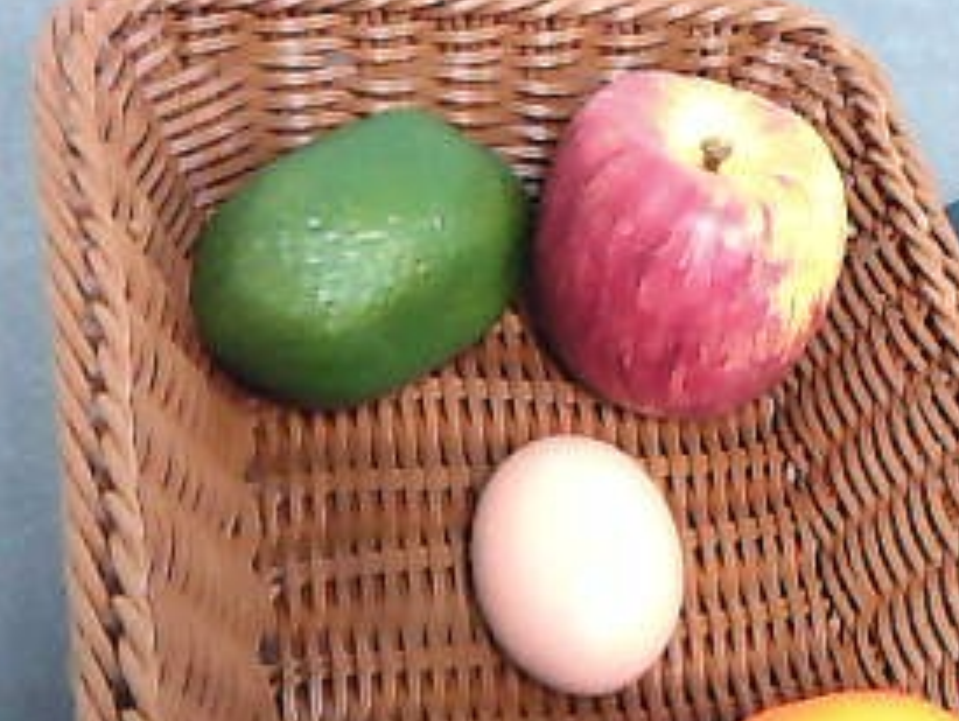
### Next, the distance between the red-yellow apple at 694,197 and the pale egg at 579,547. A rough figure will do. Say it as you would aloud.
seventy-nine millimetres

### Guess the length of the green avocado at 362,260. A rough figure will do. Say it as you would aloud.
seventy-seven millimetres

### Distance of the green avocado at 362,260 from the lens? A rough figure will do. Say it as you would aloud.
three hundred twenty-nine millimetres

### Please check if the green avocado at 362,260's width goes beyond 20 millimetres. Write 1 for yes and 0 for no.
1

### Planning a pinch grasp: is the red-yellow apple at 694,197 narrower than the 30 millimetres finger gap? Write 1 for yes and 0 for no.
0

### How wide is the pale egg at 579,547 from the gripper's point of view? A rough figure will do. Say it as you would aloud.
forty-three millimetres

